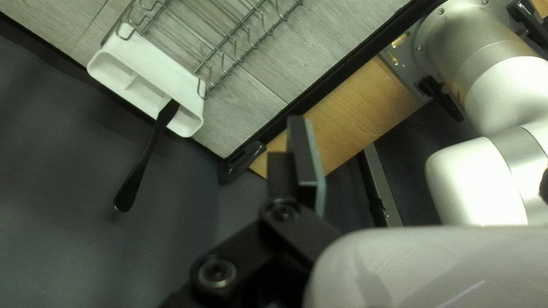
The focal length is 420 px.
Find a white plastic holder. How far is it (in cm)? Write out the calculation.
Position in the image: (130, 65)
Endpoints: (103, 45), (203, 120)
Apparent span = sqrt((203 - 103)^2 + (120 - 45)^2) = 125 px
True span: about 15.1 cm
Distance from the camera = focal length * true span / apparent span = 420 * 15.1 / 125 = 50.7 cm
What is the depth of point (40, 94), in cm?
60.2
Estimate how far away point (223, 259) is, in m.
0.098
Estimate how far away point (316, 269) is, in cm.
7.8
